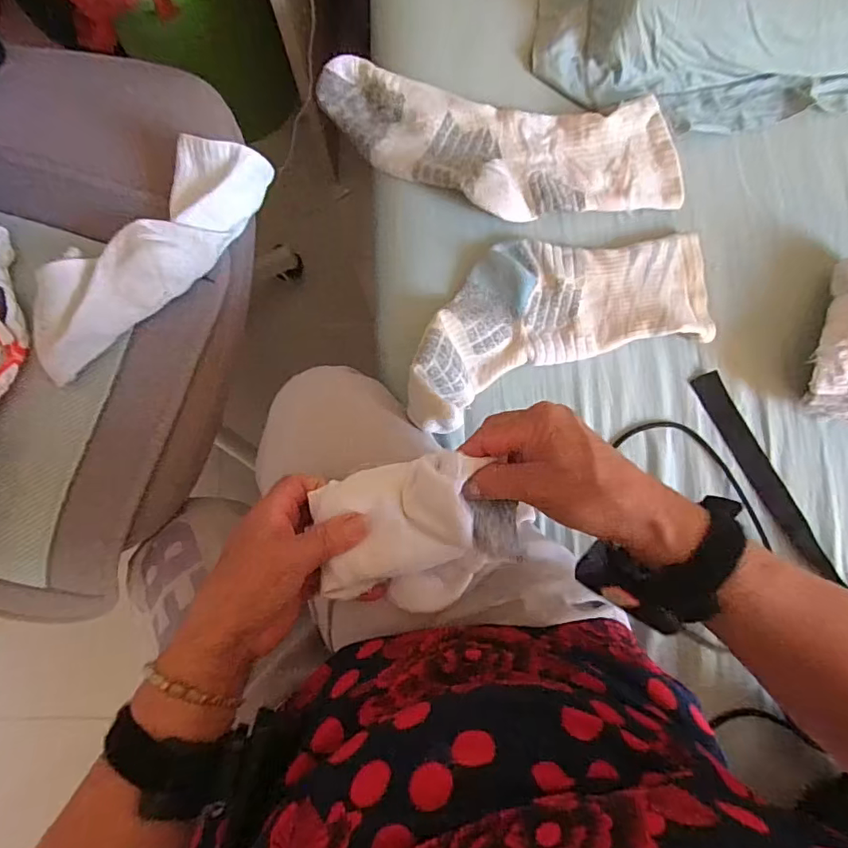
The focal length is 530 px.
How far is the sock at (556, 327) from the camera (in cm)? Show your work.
Edges: (409, 367), (704, 262)
Physical size ~ 27.7 cm
Size in pixels = sqrt((704 - 409)**2 + (367 - 262)**2) = 313 px
Distance = focal length * physical size / size in pixels = 530 * 27.7 / 313 = 46.9 cm
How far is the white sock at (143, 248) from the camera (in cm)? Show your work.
Edges: (40, 364), (260, 153)
Physical size ~ 27.2 cm
Size in pixels = sqrt((260 - 40)**2 + (364 - 153)**2) = 305 px
Distance = focal length * physical size / size in pixels = 530 * 27.2 / 305 = 47.3 cm
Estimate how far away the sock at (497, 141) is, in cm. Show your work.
Edges: (319, 107), (679, 157)
Physical size ~ 34.3 cm
Size in pixels = sqrt((679 - 319)**2 + (157 - 107)**2) = 363 px
Distance = focal length * physical size / size in pixels = 530 * 34.3 / 363 = 50.1 cm
